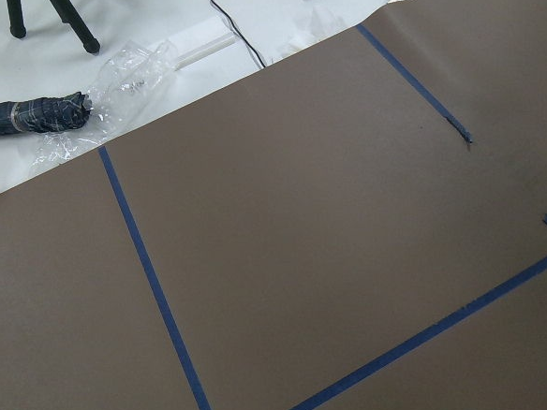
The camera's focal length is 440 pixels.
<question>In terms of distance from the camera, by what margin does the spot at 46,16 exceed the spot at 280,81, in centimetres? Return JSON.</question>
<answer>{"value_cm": 28.6}</answer>
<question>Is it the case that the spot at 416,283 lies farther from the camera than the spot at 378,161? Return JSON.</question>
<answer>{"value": false}</answer>
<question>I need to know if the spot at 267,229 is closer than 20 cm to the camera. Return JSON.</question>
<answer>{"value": false}</answer>
